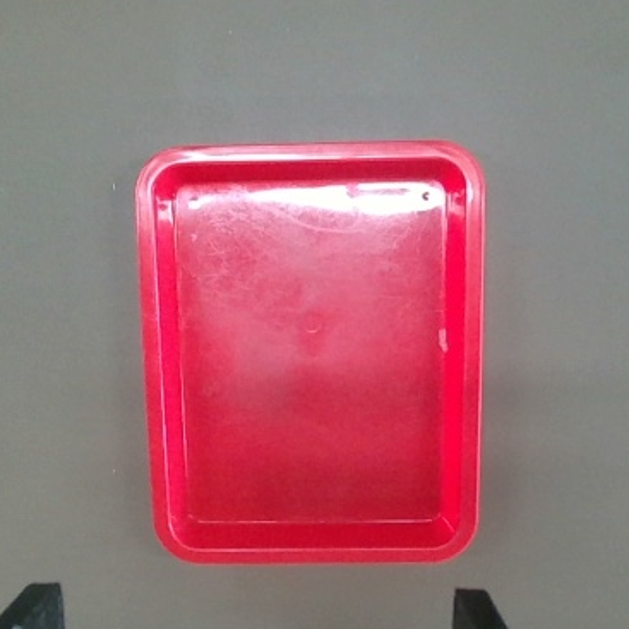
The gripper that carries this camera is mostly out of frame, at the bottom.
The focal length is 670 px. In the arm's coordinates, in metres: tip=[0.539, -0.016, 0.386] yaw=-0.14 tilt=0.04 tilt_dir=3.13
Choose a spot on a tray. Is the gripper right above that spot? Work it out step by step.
Tray: at (314, 273)
Going straight down, the gripper lands at: (310, 378)
Gap right in the image ≈ 0.004 m
Gap up in the image ≈ 0.085 m
Image right, in the arm's axes = (cos(yaw), sin(yaw)) = (cos(-0.14), sin(-0.14)) = (0.990, -0.140)
Image up, in the arm's axes = (-sin(yaw), cos(yaw)) = (0.140, 0.990)
Move = gap right × image right + gap up × image up = 0.004 × (0.990, -0.140) + 0.085 × (0.140, 0.990) = (0.016, 0.084) m
New position = tip + move = (0.539, -0.016) + (0.016, 0.084) = (0.555, 0.068) m
Distance to move = √(0.016² + 0.084²) = 0.086 m
Lined up (within 0.02 m)? 0.086 ≥ 0.02, so no
